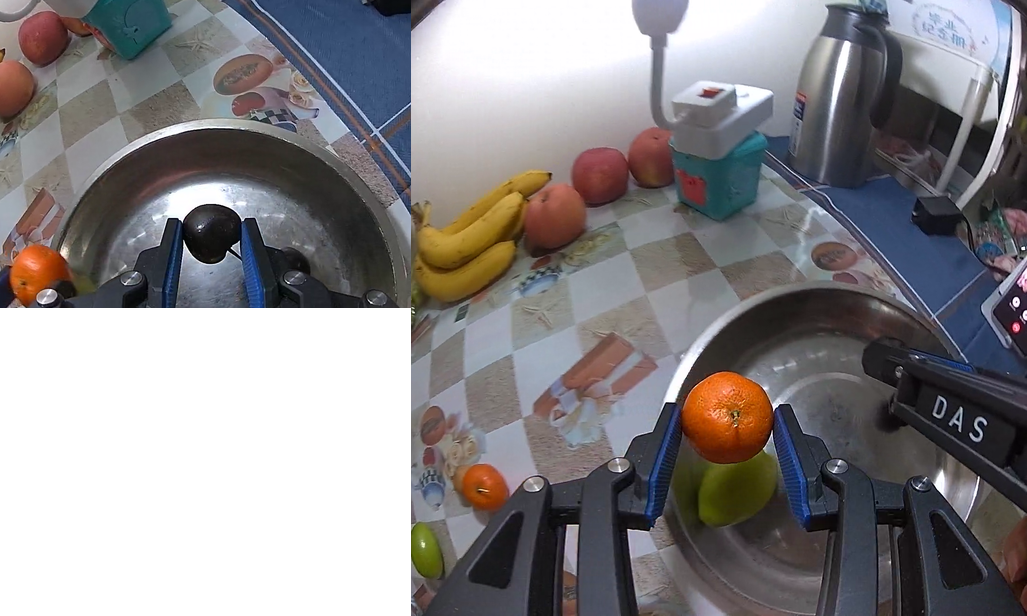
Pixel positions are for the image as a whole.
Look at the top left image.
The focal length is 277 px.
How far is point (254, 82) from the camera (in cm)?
22.3
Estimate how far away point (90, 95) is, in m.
0.27
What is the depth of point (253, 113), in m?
0.21
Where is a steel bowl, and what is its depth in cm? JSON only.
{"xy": [315, 195], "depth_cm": 16.5}
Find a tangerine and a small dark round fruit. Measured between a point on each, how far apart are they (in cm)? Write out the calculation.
Tangerine: pixel (36, 272), depth ~ 11.4 cm
Small dark round fruit: pixel (212, 232), depth ~ 11.5 cm
Difference in the image plane ~ 9.5 cm
Depth difference = 11.5 - 11.4 = 0.1 cm
Straight-line distance = sqrt(difference in the image plane**2 + depth difference**2) = sqrt(9.5**2 + 0.1**2) = 9.5 cm
